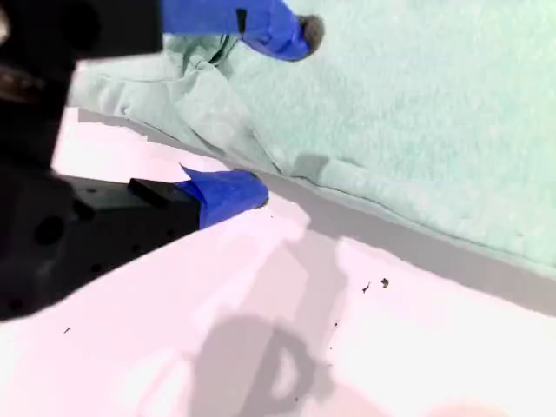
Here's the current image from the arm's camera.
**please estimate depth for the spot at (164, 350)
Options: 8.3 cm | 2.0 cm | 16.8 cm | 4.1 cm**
16.8 cm

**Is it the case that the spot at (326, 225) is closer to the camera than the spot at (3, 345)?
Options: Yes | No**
Yes

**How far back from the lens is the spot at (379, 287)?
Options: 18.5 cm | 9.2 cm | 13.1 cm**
13.1 cm

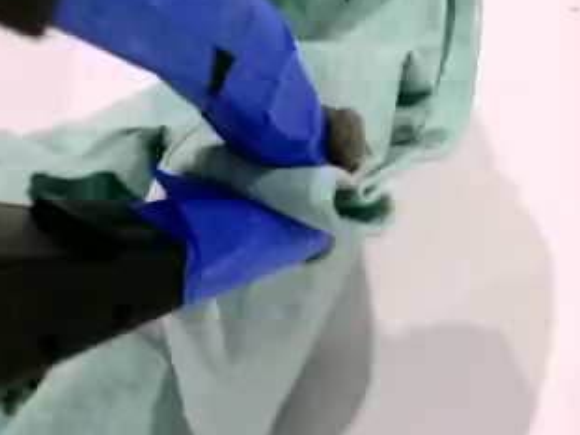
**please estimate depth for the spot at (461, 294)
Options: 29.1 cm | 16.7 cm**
16.7 cm

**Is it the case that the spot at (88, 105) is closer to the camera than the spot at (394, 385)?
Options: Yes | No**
No

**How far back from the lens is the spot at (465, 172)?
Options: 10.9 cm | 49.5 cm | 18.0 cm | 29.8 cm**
18.0 cm

